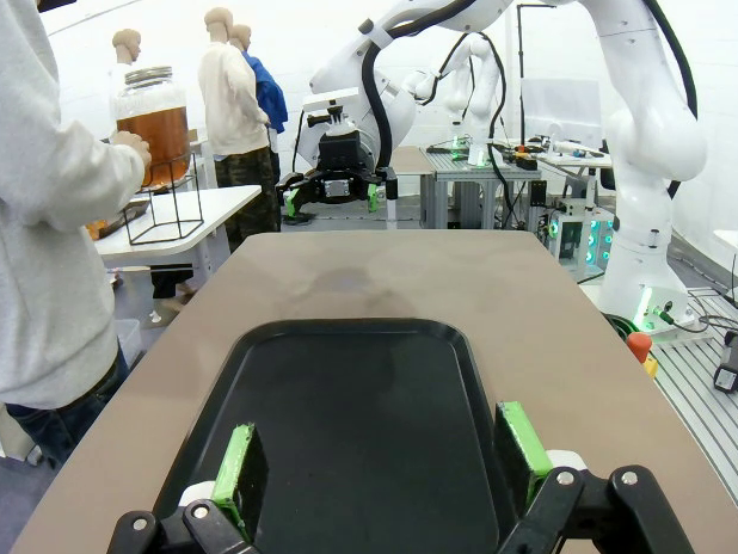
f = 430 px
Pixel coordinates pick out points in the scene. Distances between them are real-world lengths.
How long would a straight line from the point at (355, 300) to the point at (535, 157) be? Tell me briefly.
Best guess: 2.17 metres.
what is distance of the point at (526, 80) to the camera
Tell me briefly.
2.45 metres from the camera.
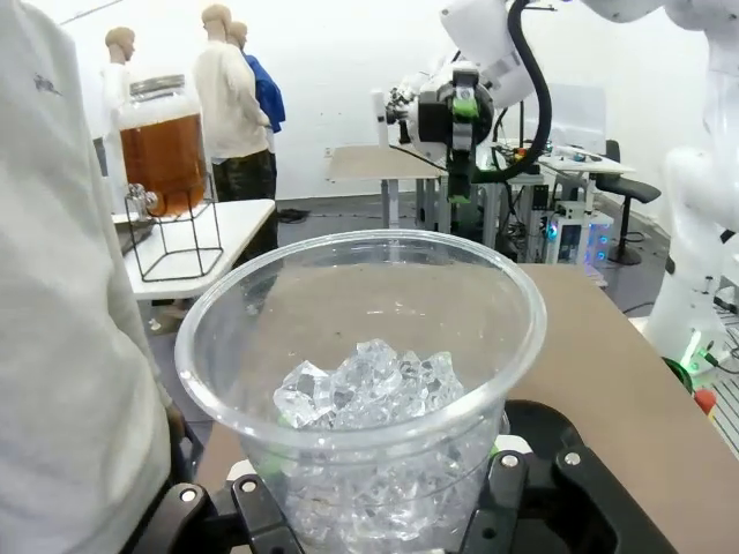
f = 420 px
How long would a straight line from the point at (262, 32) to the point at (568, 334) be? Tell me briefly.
Best guess: 3.76 metres.
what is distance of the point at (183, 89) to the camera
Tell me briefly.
0.63 metres from the camera.
